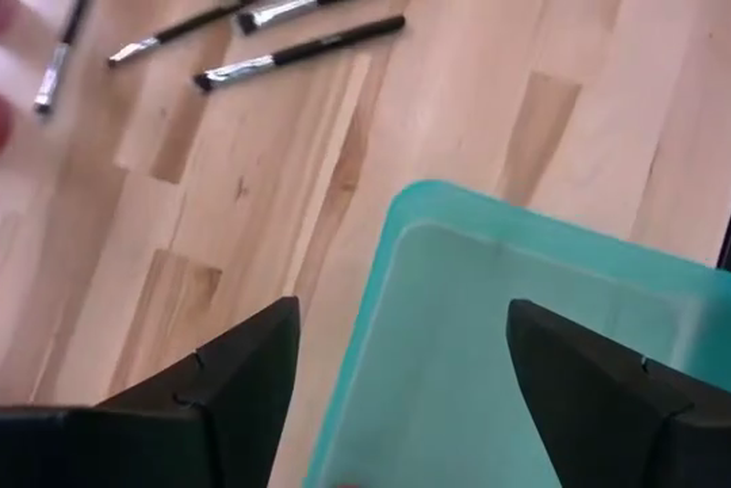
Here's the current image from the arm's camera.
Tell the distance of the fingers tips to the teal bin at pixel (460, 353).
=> 6.2 inches.
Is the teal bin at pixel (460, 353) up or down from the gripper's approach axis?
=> Down.
